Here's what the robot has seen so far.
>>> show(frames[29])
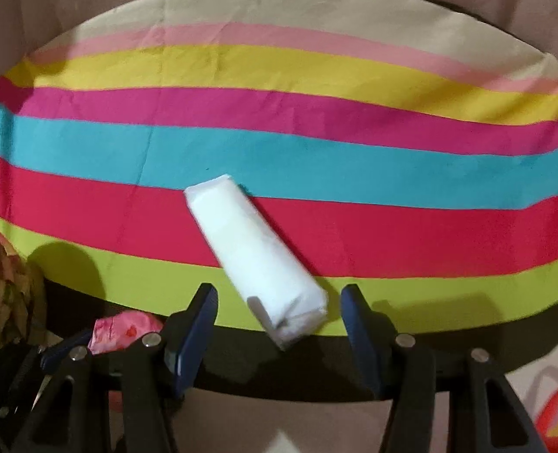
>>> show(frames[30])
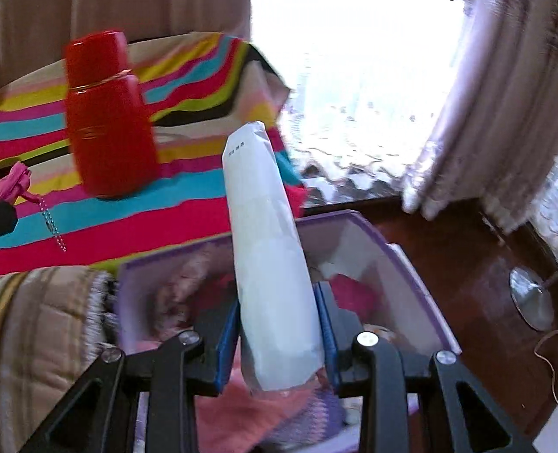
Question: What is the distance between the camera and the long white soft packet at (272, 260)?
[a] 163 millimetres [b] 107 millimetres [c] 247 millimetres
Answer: b

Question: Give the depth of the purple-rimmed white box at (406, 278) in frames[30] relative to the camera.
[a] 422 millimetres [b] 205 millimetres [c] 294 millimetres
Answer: c

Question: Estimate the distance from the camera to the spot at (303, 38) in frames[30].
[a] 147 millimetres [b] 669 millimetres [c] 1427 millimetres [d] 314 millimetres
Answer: b

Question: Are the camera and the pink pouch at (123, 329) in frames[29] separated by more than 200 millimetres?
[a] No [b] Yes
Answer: a

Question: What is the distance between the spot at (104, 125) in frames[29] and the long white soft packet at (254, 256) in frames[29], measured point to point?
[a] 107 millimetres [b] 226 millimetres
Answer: b

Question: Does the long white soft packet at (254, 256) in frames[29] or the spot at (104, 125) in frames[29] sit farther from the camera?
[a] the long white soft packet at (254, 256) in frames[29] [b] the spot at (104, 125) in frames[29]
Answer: b

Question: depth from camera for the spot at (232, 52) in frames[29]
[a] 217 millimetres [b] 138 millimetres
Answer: a

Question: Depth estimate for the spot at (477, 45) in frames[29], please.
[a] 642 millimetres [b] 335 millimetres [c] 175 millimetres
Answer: c

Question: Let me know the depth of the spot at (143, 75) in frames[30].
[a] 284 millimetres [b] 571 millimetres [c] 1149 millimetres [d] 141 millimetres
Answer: b

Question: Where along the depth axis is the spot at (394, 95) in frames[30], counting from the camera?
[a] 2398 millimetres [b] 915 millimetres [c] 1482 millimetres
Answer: b

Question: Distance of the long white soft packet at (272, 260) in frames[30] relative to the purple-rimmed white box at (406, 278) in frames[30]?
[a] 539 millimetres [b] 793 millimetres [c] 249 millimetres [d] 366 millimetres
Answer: c

